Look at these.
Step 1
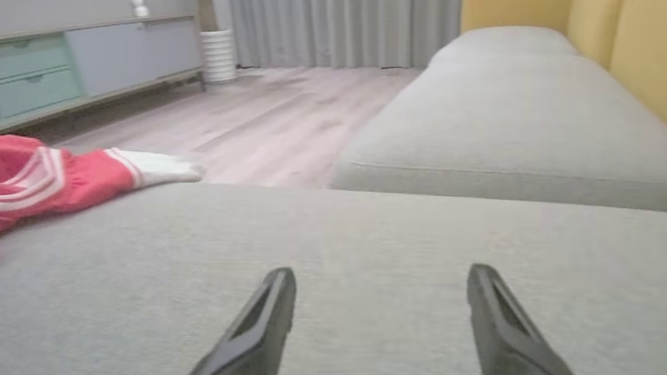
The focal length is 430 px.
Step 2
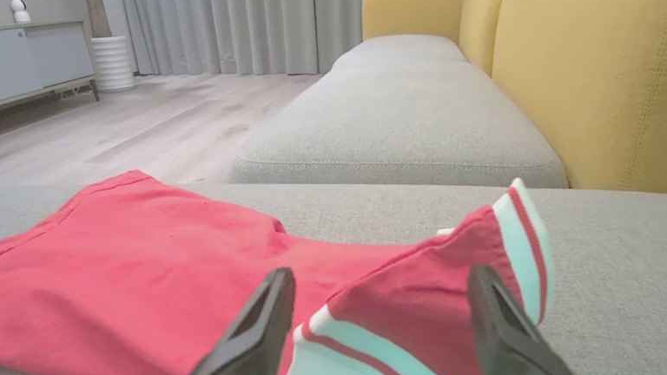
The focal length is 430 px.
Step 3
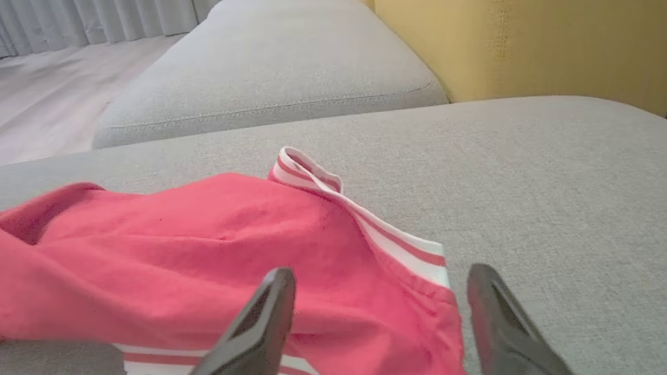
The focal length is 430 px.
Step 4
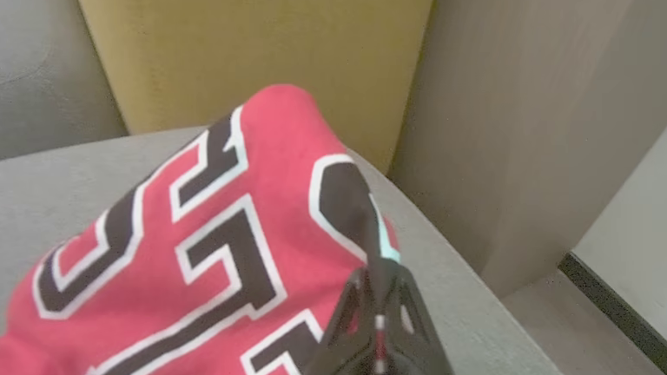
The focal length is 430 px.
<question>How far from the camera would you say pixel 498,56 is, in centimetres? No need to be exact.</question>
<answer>Estimated at 45 centimeters.</answer>
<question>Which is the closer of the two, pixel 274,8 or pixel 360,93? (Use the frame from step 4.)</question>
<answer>pixel 274,8</answer>
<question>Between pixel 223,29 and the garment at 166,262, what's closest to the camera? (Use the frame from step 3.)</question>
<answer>The garment at 166,262.</answer>
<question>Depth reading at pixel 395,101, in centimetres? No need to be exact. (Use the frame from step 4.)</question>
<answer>Approximately 51 centimeters.</answer>
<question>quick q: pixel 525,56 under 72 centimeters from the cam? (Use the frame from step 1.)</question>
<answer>Nope</answer>
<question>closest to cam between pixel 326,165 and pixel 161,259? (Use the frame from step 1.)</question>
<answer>That would be pixel 161,259.</answer>
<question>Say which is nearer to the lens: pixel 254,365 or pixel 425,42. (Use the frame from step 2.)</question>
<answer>I'd say pixel 254,365.</answer>
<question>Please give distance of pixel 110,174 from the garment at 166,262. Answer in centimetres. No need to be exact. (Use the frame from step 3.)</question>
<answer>About 21 centimeters.</answer>
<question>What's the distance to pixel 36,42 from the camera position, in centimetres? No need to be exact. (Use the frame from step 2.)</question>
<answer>Depth: 263 centimeters.</answer>
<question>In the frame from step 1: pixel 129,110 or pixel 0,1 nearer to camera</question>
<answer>Pixel 0,1 is nearer the lens.</answer>
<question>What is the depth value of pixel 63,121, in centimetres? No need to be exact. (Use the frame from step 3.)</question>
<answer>Looks like 194 centimeters.</answer>
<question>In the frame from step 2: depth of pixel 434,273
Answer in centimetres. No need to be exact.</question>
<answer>Roughly 13 centimeters from the viewpoint.</answer>
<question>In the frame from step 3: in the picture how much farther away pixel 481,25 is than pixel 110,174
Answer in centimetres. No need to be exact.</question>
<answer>23 centimeters.</answer>
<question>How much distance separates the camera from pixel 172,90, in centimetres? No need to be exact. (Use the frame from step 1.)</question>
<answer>I'd say 342 centimeters.</answer>
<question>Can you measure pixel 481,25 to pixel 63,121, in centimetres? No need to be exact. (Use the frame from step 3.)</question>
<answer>That's roughly 188 centimeters.</answer>
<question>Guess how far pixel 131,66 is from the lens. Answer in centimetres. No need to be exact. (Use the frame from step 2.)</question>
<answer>Close to 358 centimeters.</answer>
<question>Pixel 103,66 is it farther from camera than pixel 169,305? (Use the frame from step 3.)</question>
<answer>Yep</answer>
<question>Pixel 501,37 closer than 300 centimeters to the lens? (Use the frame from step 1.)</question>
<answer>Yep</answer>
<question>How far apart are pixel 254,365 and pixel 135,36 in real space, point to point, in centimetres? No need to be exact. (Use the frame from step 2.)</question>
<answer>roughly 462 centimeters</answer>
